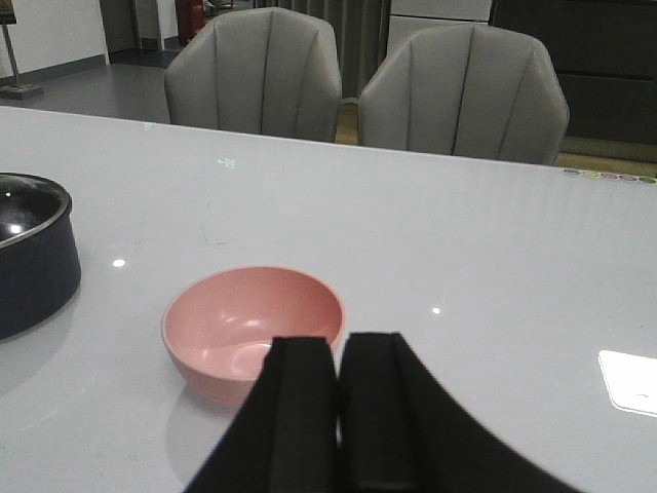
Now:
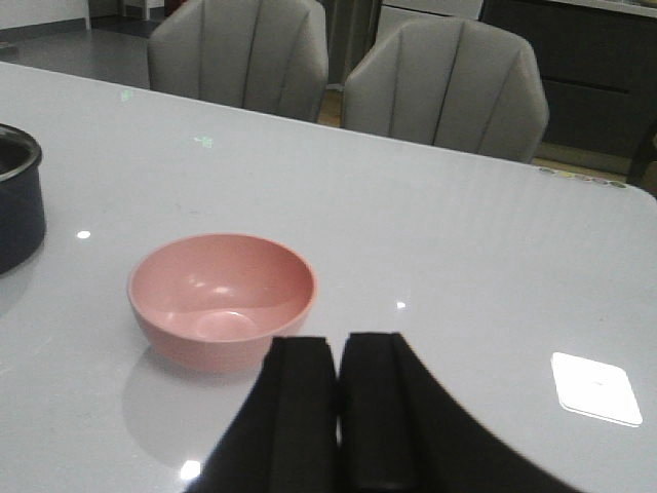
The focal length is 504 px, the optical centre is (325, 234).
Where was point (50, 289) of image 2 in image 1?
[89, 333]
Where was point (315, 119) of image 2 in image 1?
[333, 138]
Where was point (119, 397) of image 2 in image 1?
[161, 439]
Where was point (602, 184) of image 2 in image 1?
[630, 181]
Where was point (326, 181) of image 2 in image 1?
[348, 201]
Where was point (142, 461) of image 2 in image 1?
out of view
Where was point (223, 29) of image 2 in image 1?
[236, 57]
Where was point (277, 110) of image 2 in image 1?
[295, 131]
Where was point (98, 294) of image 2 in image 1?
[134, 334]
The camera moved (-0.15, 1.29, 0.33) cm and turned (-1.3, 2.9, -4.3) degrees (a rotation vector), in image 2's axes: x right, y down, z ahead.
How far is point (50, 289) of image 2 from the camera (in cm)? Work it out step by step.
Match in image 1: (89, 333)
Lens distortion: small
Without the rotation = (89, 333) rotated by (1.3, -2.9, 4.3) degrees = (52, 304)
Shift in y = 304 − 289 = 15 px
Pixels from centre = 304 − 234 = 70 px
Depth = (focal length × move down − pixels from centre × move ahead) / shift = (504 × 1.29 − 70 × 0.33) / 15 = (650.16 − 23.1) / 15 = 627.06 / 15 = 41.8 cm
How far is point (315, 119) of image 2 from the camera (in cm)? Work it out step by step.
Match in image 1: (333, 138)
Lens distortion: small
Without the rotation = (333, 138) rotated by (1.3, -2.9, 4.3) degrees = (315, 126)
Shift in y = 126 − 119 = 7 px, too small to triangulate
Estimated depth ≈ 127.4 cm
